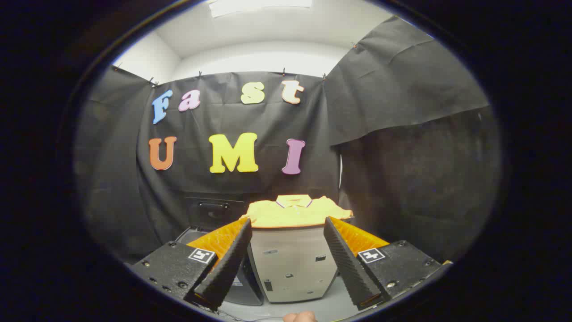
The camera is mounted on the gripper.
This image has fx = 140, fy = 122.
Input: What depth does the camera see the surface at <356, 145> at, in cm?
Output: 85.7 cm
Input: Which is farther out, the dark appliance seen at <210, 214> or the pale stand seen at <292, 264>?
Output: The dark appliance
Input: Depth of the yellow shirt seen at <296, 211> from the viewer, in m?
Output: 0.546 m
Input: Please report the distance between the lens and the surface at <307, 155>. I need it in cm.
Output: 111.2 cm
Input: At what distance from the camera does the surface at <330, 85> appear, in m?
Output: 1.036 m
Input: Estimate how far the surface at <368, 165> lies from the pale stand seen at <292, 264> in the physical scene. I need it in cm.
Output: 71.3 cm
